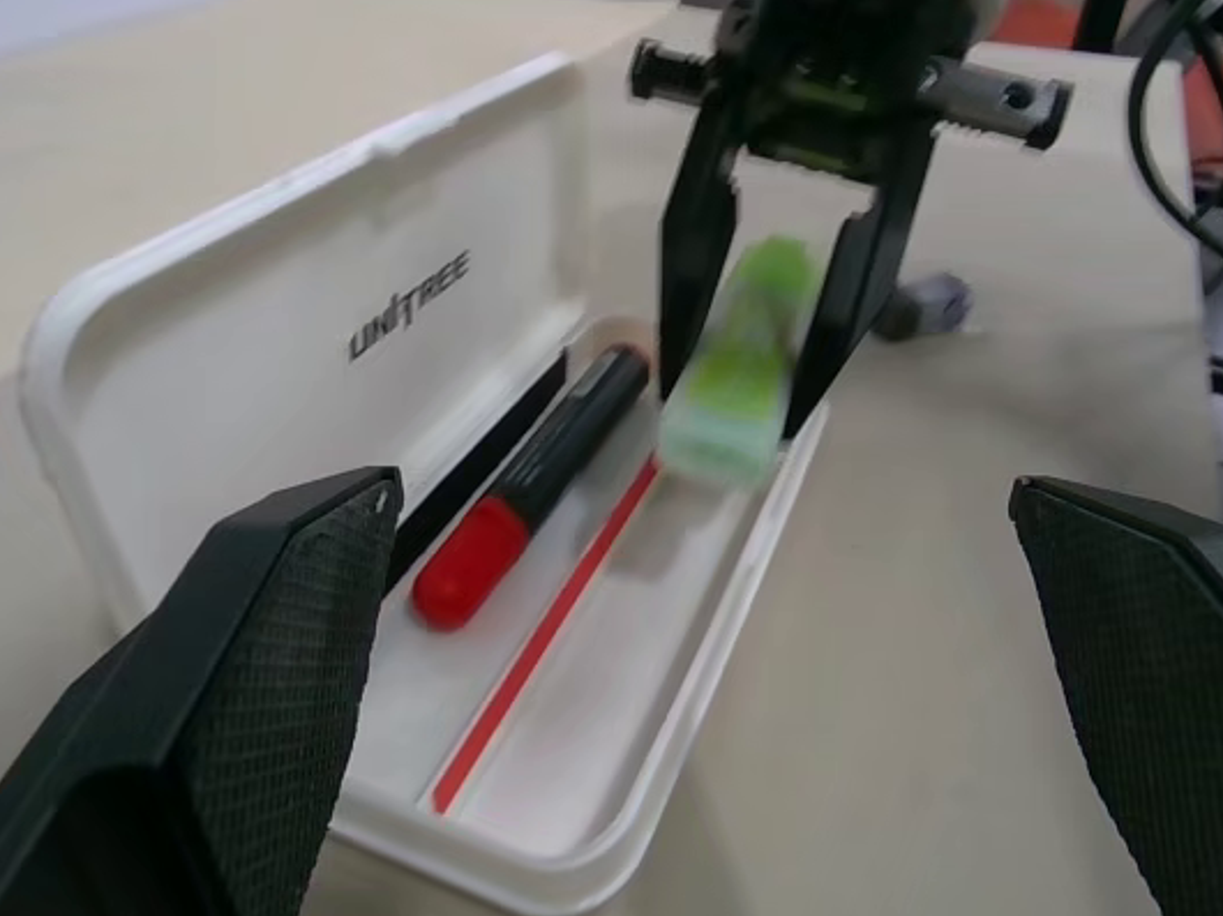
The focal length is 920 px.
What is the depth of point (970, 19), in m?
0.20
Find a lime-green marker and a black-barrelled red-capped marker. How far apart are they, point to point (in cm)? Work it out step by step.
Lime-green marker: pixel (739, 365), depth: about 22.7 cm
Black-barrelled red-capped marker: pixel (522, 492), depth: about 24.0 cm
Gap in the image plane: about 6.4 cm
Depth gap = 24.0 - 22.7 = 1.3 cm
Total distance = sqrt(gap in the image plane^2 + depth gap^2) = sqrt(6.4^2 + 1.3^2) = 6.5 cm
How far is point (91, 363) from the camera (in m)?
0.14
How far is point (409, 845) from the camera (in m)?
0.17
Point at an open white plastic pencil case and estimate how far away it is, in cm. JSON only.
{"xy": [259, 374], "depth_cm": 18.2}
